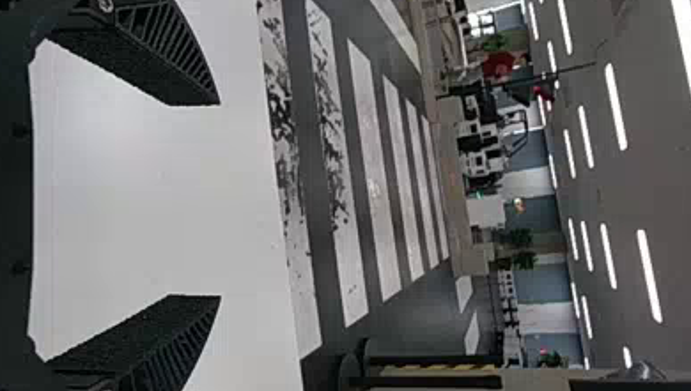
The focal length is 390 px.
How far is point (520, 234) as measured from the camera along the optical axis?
547.77 inches

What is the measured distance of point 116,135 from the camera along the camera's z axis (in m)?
0.371

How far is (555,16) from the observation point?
851.3 cm

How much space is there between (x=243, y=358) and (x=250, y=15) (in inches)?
20.17

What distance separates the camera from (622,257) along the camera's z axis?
20.728ft

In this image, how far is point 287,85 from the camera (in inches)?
87.83

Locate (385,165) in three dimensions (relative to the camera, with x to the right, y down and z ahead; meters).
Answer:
(0.392, -0.294, 3.762)

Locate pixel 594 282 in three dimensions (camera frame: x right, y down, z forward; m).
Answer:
(5.955, 2.080, 8.970)

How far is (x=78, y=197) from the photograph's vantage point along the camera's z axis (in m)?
0.330

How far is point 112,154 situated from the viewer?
36.4cm

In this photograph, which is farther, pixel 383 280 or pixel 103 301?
pixel 383 280

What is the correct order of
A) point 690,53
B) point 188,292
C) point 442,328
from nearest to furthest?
point 188,292 < point 690,53 < point 442,328

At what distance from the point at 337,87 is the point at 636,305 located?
6172 mm

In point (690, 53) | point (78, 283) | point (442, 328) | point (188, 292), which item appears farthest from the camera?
point (442, 328)

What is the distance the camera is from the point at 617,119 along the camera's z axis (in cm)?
538.6

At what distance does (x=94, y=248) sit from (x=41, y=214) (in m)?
0.049

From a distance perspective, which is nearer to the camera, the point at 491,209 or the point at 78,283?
the point at 78,283

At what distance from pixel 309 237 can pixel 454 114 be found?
5.187 m

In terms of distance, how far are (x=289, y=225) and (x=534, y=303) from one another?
46.360 feet

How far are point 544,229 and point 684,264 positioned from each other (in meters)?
10.196

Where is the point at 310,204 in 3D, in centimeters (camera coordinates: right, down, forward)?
(-20.0, 5.2, 225.9)

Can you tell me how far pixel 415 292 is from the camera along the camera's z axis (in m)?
4.041

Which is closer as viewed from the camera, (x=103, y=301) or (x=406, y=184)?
(x=103, y=301)
